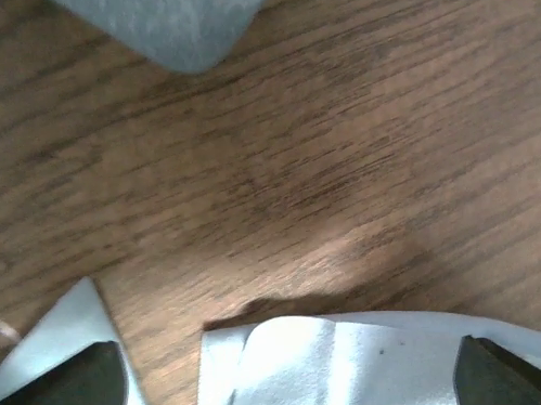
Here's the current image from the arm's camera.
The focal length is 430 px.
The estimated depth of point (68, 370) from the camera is 3 in.
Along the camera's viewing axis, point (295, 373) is 5 in out.
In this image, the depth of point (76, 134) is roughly 5 in.
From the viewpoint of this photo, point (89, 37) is 4 in away.
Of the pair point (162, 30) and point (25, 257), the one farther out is point (25, 257).
